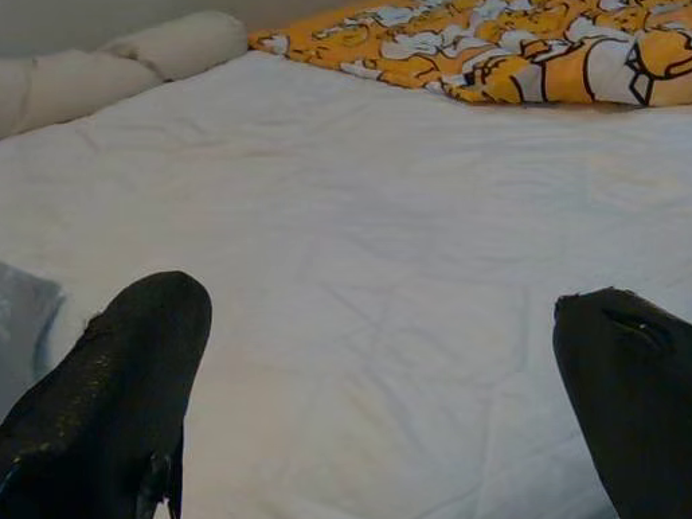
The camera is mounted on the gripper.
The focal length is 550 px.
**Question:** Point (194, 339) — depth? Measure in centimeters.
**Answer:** Close to 9.4 cm.

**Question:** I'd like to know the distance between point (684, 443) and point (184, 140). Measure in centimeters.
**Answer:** I get 88.7 cm.

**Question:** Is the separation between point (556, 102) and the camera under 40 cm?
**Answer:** No.

